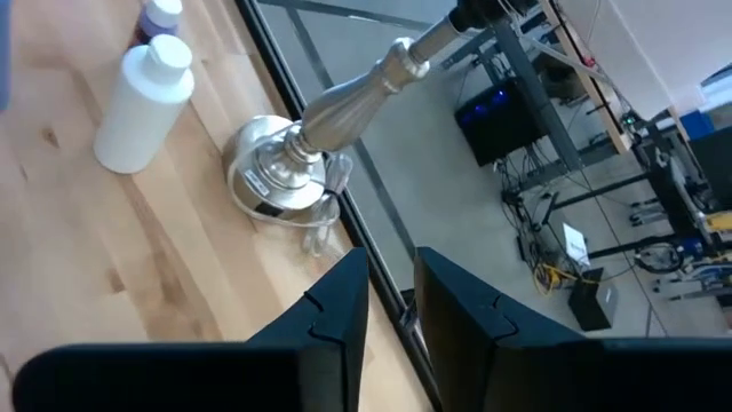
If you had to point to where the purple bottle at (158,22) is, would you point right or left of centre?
Left
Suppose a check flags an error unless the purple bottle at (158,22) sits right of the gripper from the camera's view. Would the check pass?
No
